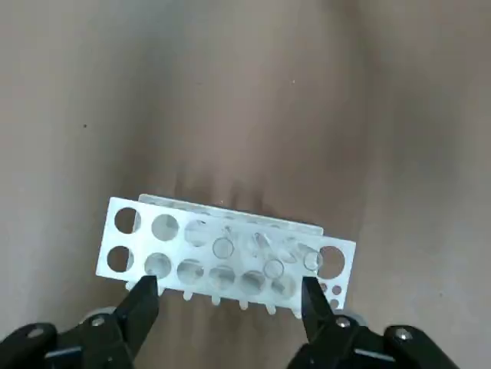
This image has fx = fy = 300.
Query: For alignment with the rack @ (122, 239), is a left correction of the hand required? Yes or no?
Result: yes
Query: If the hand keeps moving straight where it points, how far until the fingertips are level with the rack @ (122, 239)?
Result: Close to 0.096 m.
